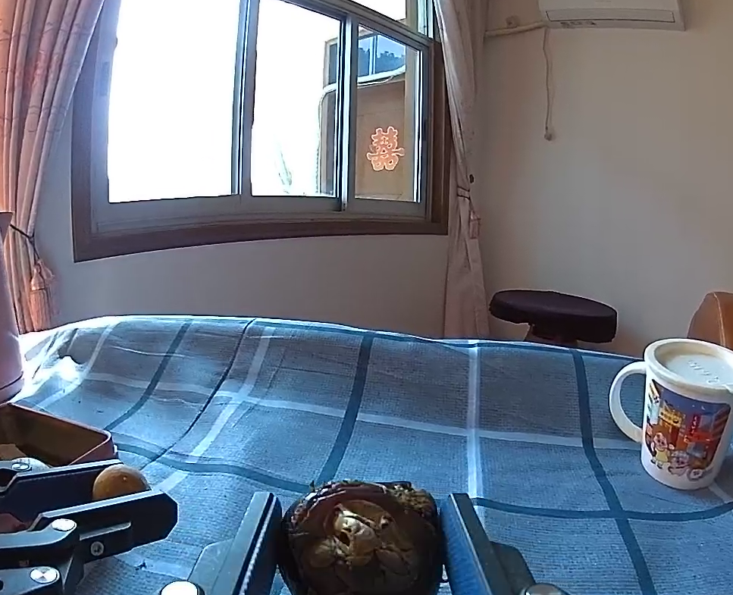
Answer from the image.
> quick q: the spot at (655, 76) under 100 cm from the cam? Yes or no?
no
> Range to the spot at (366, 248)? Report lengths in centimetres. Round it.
203 cm
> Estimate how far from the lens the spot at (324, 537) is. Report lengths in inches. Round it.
4 in
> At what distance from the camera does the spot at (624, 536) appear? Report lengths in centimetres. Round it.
23 cm
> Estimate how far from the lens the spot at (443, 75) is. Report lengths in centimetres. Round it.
228 cm
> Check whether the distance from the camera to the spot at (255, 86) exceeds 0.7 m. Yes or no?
yes
